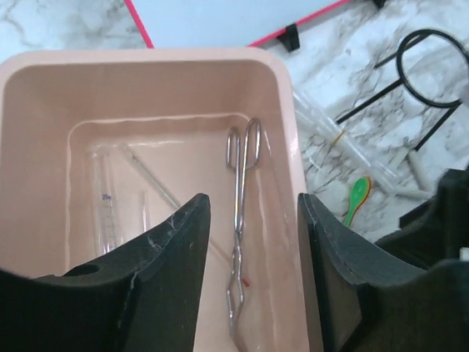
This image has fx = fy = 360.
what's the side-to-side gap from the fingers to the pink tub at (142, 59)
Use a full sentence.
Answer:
Laterally, the pink tub at (142, 59) lies away from the gripper tips by 88 mm to the left.
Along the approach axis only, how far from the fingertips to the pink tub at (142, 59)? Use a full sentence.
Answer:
In the pointing direction, the distance still to close between the jaws and the pink tub at (142, 59) is 145 mm.
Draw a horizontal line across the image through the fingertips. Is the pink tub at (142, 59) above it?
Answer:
Yes.
